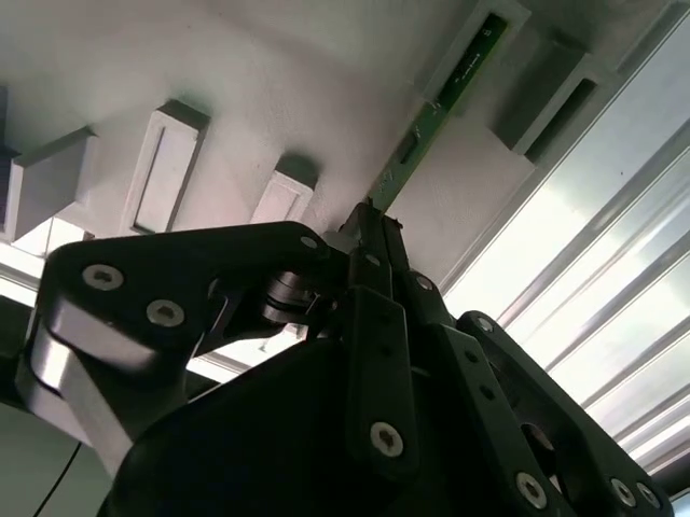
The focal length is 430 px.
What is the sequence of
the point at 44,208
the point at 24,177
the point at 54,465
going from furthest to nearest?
1. the point at 54,465
2. the point at 44,208
3. the point at 24,177

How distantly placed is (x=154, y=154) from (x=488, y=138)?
0.128m

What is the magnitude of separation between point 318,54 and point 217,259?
3.67 inches

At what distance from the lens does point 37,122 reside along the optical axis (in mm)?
168

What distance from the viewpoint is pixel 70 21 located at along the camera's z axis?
14.8cm

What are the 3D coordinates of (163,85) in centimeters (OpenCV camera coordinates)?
(-6.7, -6.3, 15.8)

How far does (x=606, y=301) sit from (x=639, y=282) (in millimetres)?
17

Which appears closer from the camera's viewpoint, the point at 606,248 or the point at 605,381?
the point at 606,248

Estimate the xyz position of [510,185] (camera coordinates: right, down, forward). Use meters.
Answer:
(0.068, -0.028, 0.174)

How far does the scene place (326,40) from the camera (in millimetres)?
148

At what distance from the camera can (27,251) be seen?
20.9 cm

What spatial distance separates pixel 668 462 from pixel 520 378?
25.2 centimetres

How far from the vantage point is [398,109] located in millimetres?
159

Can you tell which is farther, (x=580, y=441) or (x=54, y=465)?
(x=54, y=465)

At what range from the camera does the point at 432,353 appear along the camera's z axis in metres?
0.099

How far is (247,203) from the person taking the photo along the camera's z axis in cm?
18.1

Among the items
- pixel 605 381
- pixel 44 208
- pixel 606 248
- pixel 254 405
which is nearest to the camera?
pixel 254 405

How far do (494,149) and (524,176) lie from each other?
1.8cm

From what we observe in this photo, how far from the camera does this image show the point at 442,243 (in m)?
0.189

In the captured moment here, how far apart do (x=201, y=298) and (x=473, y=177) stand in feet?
0.418

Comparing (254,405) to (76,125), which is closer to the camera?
(254,405)

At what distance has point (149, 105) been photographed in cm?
16.2

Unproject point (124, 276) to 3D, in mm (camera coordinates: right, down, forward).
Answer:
(-39, 4, 77)
